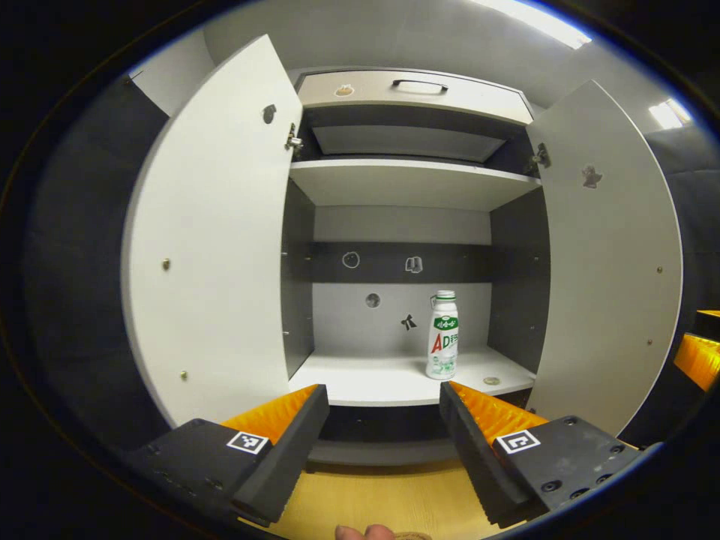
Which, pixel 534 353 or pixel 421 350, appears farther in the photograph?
pixel 421 350

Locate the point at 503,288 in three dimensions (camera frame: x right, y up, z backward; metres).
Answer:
(0.386, -0.056, -0.563)

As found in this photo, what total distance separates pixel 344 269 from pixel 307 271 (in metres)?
0.112

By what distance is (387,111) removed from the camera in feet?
1.282

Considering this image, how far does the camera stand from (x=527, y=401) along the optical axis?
1.117 ft

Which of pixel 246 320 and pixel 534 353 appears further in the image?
pixel 534 353

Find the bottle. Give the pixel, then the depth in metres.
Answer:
[442, 334], 0.436 metres

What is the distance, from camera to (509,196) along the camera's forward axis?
1.569ft

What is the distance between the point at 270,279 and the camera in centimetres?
33.1

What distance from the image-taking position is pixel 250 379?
251 mm

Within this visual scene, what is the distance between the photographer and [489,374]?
1.389 ft

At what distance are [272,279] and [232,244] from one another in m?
0.120

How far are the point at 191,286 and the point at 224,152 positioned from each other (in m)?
0.148

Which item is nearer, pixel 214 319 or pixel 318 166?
pixel 214 319

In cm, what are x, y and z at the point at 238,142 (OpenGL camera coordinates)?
(-13.7, 15.8, -20.4)

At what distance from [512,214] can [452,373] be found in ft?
1.509

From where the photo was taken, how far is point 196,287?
172 mm

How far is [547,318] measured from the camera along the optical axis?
13.87 inches
